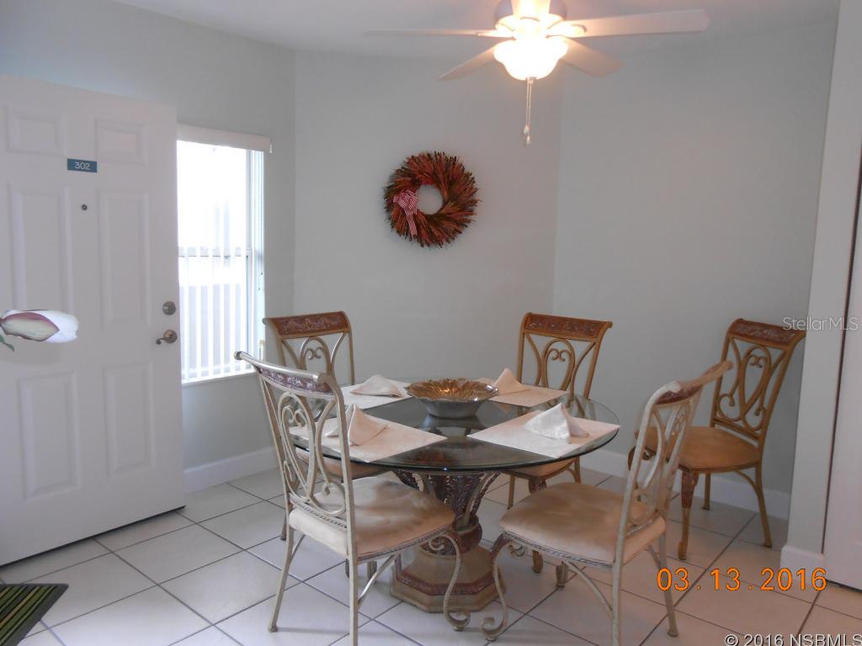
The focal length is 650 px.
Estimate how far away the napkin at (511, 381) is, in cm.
296.5
